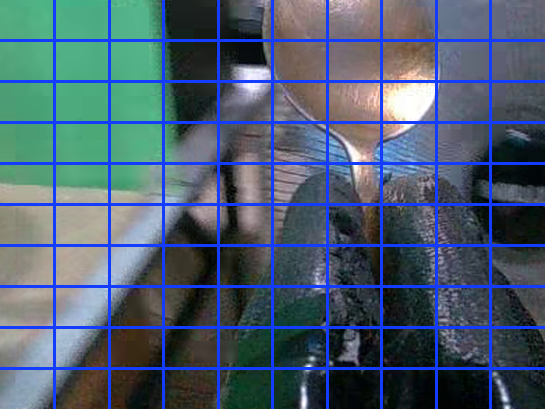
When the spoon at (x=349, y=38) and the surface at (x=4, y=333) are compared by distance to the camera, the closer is the spoon at (x=349, y=38).
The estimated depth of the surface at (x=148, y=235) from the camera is 0.424 m.
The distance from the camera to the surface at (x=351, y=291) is 0.065 m.
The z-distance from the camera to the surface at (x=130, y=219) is 0.441 m.
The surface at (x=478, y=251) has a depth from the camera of 0.072 m.
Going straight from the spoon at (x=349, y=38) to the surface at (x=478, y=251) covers 0.070 m.
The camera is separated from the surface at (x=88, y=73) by 0.421 m.
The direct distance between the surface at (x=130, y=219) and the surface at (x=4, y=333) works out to 0.125 m.
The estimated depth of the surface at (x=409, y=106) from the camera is 0.124 m.
